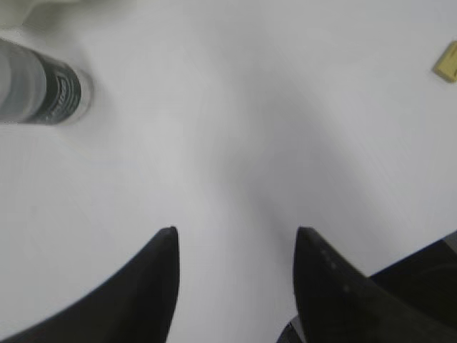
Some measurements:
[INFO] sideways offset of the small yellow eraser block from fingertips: 18cm right
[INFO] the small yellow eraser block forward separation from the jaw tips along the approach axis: 21cm
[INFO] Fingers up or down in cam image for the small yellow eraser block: up
